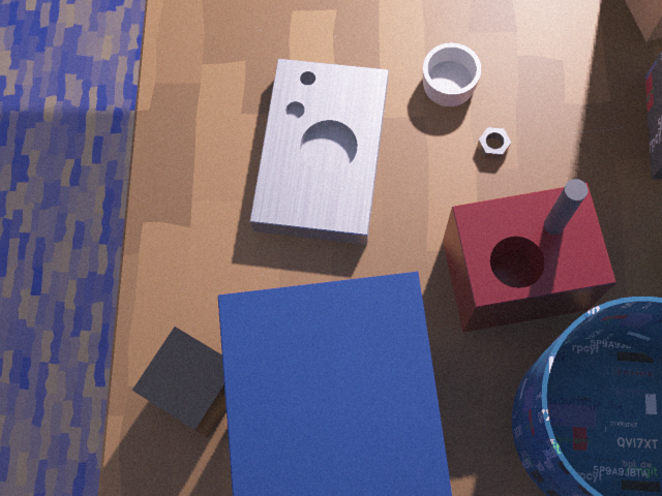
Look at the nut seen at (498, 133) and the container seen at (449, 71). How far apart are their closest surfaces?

22 mm

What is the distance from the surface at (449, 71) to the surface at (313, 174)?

108 mm

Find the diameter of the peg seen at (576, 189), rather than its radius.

10 mm

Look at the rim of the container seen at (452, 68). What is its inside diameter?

29 mm

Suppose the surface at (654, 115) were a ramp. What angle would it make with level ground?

90°

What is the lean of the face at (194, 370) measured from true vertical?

90°

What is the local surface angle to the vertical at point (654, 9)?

0°

